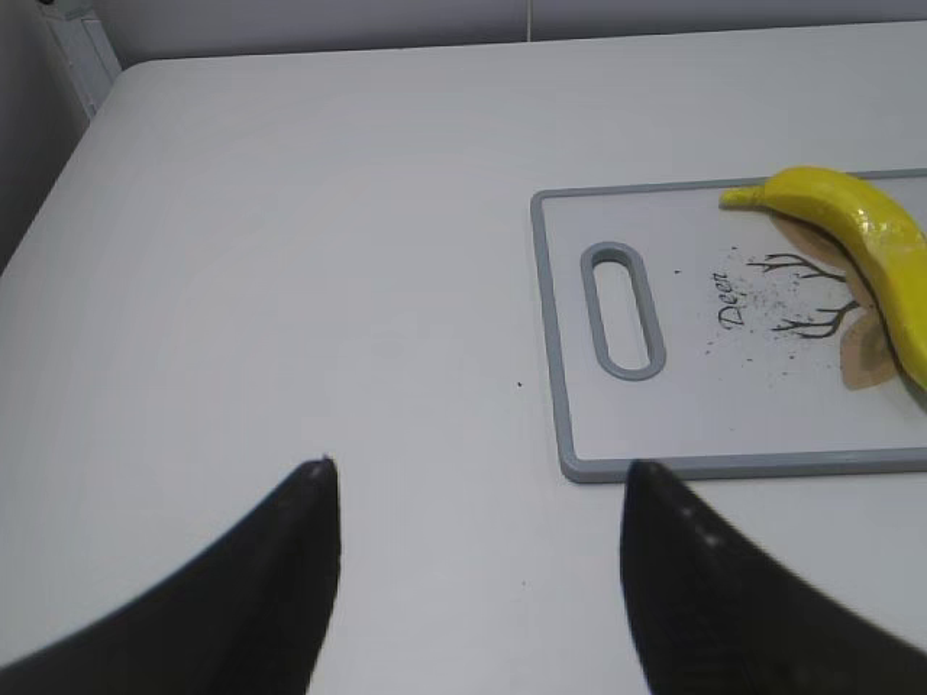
- Along the gripper's forward direction, how far do the fingertips have left to the handle at 606,252?
- Projected onto the approach axis, the distance from the fingertips to the handle at 606,252 comes to 35.1 cm.
- Teleop check — nudging the hand 60 cm forward, would it still be short of the cutting board at 732,375?
- No.
- Tell me whether the handle at 606,252 is left or right of the end effector.
- With the gripper as reference, the handle at 606,252 sits to the right.
- By how much, and which way, is the cutting board at 732,375 off to the side of the gripper?
- The side-to-side move that centers the gripper on the cutting board at 732,375 is 14.3 cm right.
